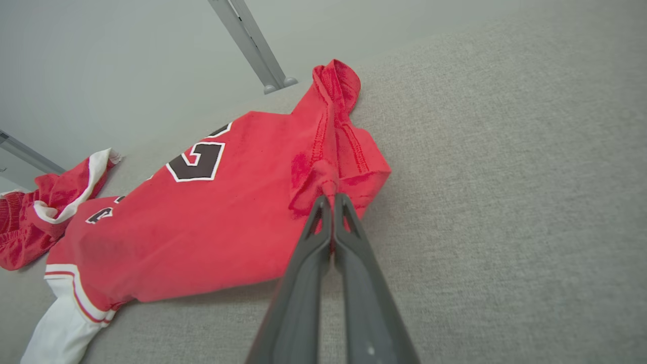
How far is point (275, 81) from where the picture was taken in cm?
72.3

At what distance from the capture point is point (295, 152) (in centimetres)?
20.0

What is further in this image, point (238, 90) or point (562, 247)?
point (238, 90)

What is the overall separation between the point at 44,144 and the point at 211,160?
1216 mm

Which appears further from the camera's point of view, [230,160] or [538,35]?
[538,35]

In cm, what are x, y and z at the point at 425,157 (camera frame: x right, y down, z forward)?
(8.2, -1.8, 19.9)

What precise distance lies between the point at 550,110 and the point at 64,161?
4.855 feet

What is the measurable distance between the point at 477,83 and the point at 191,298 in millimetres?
316

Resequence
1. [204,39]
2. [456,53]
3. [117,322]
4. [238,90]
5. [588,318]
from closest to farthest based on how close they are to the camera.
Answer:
[588,318]
[117,322]
[456,53]
[204,39]
[238,90]

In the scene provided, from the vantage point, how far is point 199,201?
19.1 cm

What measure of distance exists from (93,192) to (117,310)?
0.276 meters

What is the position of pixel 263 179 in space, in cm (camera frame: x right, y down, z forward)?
(-4.6, -0.1, 19.2)

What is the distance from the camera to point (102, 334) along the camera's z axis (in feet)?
0.731

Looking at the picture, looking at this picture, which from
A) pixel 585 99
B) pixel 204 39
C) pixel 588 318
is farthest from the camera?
pixel 204 39

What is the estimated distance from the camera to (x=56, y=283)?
0.759ft

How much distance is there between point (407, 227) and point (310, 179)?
7.6 cm

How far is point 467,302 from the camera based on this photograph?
0.447 feet

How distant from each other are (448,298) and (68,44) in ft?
3.322

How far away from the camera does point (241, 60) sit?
677 mm

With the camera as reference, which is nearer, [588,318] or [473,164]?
[588,318]

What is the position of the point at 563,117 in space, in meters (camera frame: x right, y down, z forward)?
(0.177, -0.047, 0.178)

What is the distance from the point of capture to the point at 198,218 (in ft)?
0.593

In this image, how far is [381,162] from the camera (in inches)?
6.54
